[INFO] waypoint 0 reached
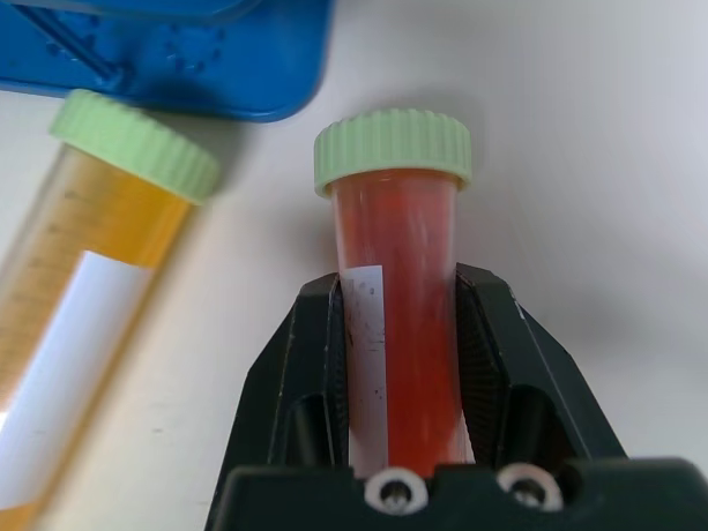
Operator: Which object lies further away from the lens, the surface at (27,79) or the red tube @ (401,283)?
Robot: the surface at (27,79)
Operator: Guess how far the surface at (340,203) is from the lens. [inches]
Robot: 3.6 in
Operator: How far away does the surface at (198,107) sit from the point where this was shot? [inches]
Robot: 4.5 in
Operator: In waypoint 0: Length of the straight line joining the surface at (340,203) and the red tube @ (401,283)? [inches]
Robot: 0.8 in
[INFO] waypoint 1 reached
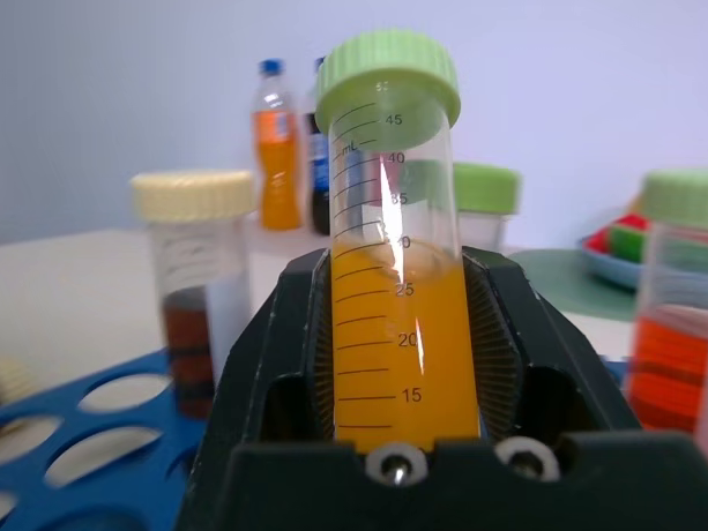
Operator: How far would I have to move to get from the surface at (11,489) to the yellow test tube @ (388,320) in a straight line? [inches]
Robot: 4.2 in
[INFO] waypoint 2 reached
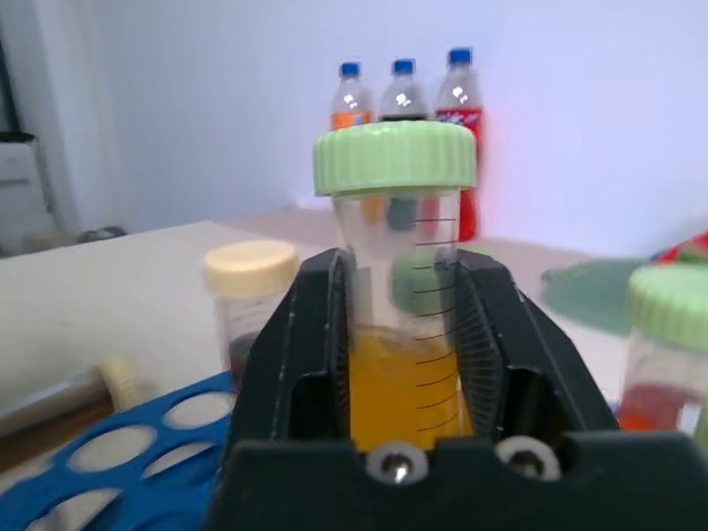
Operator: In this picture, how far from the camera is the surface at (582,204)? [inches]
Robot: 21.6 in
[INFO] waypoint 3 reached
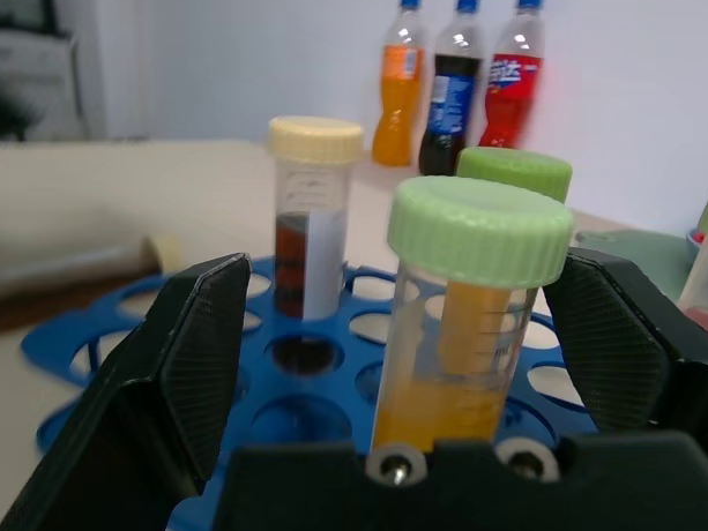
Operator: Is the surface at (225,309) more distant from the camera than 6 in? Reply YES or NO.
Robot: NO
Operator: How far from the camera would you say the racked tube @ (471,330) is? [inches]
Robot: 3.0 in
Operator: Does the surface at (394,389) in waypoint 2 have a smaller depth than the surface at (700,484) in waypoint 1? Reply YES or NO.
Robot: NO
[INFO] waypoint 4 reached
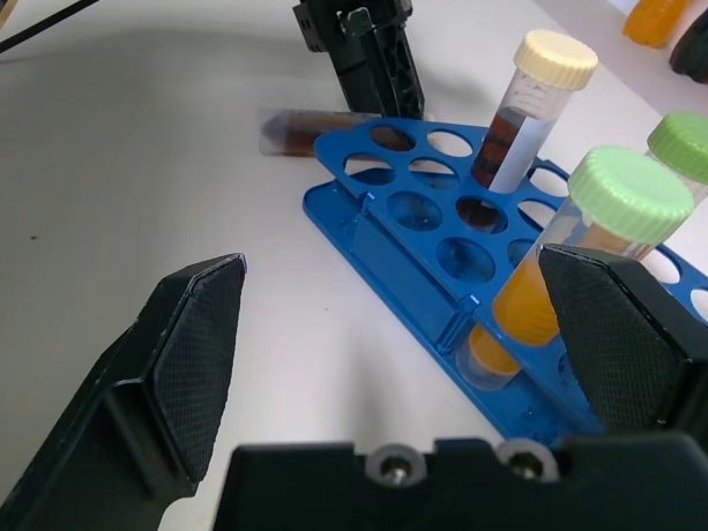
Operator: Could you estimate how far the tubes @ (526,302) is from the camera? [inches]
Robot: 6.2 in
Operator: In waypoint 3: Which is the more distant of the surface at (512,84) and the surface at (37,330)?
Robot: the surface at (512,84)
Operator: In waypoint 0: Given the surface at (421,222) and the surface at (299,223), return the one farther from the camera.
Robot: the surface at (299,223)
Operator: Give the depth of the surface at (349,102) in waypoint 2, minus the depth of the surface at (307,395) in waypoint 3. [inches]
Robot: 21.3 in
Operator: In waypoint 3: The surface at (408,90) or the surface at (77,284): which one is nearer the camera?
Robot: the surface at (77,284)
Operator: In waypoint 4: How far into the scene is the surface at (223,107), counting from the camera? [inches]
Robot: 12.2 in
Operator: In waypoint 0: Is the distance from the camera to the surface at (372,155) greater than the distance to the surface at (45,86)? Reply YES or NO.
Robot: NO
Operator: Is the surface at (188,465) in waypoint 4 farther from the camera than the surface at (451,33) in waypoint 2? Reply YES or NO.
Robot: NO
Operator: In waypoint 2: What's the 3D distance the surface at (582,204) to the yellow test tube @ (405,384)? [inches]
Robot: 20.9 in
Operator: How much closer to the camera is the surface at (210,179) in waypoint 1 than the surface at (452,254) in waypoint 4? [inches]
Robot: 4.0 in
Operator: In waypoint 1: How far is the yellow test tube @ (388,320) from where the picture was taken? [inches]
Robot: 3.4 in
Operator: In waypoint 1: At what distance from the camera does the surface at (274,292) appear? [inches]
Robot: 3.5 in
